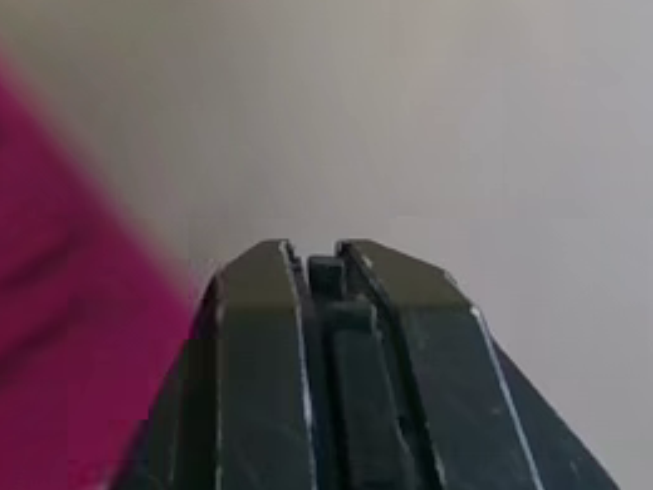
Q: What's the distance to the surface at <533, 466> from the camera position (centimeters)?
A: Estimated at 6.7 centimeters.
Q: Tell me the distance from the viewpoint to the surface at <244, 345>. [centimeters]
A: Roughly 7.2 centimeters.
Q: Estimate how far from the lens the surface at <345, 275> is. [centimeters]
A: About 9.0 centimeters.
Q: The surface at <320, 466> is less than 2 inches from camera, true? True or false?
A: False.
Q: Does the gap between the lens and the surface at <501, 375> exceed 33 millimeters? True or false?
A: True.
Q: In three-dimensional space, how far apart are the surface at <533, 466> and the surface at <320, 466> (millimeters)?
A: I'd say 14 millimeters.
